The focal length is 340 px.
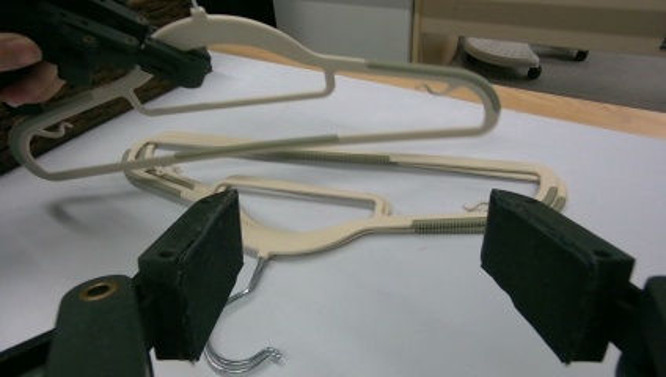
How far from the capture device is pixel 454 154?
321mm

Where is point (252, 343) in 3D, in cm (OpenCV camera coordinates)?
(-4.9, 9.4, 20.6)

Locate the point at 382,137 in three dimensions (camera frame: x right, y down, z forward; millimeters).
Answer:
(51, -52, 349)

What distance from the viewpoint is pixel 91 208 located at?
0.314 meters

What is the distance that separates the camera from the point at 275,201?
0.977 ft

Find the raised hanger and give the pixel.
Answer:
(314, 71)

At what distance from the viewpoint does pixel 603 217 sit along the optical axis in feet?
0.820

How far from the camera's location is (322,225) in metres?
0.272

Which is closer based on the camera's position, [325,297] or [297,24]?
[325,297]

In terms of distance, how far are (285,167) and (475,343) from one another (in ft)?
0.715

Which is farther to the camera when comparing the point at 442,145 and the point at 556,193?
the point at 442,145

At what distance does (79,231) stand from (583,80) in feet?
6.488

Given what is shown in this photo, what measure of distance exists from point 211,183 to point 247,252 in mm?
98

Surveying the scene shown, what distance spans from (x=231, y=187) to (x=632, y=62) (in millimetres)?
2169

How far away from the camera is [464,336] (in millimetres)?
196

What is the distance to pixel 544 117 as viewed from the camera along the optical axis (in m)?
0.351

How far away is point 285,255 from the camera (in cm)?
25.3

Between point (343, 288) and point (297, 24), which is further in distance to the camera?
point (297, 24)
